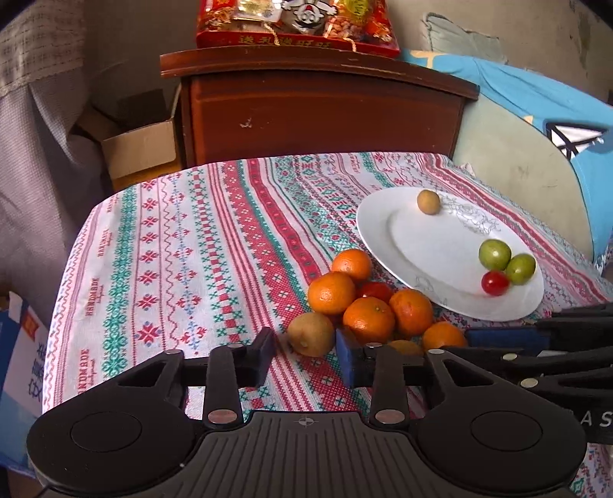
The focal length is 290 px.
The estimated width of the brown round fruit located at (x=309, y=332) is 1.0 inches.
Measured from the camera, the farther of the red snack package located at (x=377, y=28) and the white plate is the red snack package.
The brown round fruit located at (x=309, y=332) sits 6.1 inches from the camera.
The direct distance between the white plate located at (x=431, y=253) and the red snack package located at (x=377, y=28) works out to 19.4 inches.
